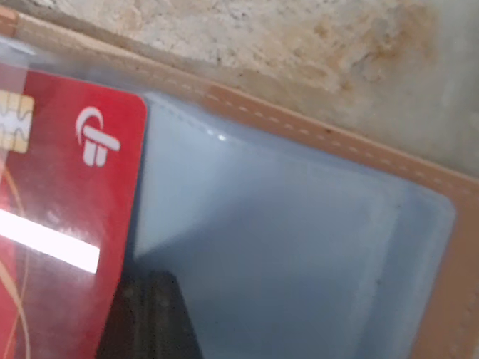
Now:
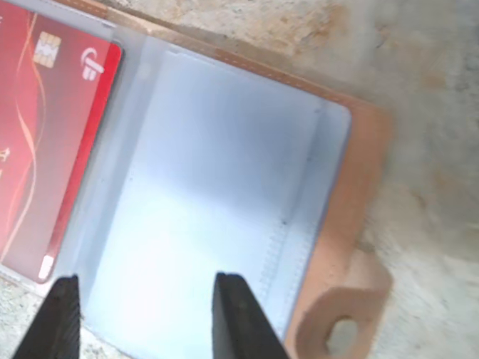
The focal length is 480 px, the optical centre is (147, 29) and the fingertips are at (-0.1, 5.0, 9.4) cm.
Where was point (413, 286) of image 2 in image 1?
out of view
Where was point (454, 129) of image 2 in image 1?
out of view
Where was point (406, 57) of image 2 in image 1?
out of view
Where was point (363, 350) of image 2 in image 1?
out of view
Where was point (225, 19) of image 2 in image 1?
[218, 31]
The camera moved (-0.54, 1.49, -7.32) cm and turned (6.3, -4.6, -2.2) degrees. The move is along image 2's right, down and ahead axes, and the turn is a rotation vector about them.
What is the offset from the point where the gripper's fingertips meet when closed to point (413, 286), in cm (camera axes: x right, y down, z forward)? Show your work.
Match in image 1: out of view, so can't triangulate
Depth by eye: about 14.7 cm
Right of the camera: about 8.2 cm
Down from the camera: about 7.3 cm
Offset = (right, down, depth) - fingertips = (8.2, 7.3, 14.7) - (-0.1, 5.0, 9.4) = (8.3, 2.3, 5.3) cm
Between the fingers? no
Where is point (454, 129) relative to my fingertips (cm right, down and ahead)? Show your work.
Match in image 1: out of view, so can't triangulate
Depth by eye: about 14.7 cm
Right of the camera: about 9.4 cm
Down from the camera: about 2.9 cm
Offset = (right, down, depth) - fingertips = (9.4, 2.9, 14.7) - (-0.1, 5.0, 9.4) = (9.5, -2.1, 5.3) cm
Between the fingers? no
